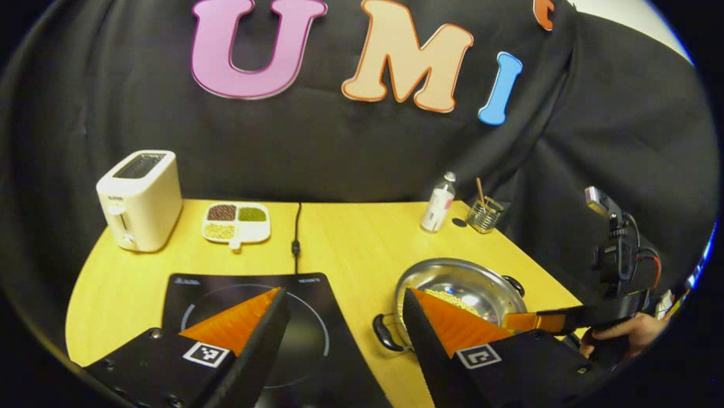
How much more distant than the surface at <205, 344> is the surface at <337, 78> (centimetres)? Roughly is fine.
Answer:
44 centimetres.
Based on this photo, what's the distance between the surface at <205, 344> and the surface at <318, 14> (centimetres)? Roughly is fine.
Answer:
61 centimetres.
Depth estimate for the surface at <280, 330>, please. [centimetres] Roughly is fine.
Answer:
12 centimetres.
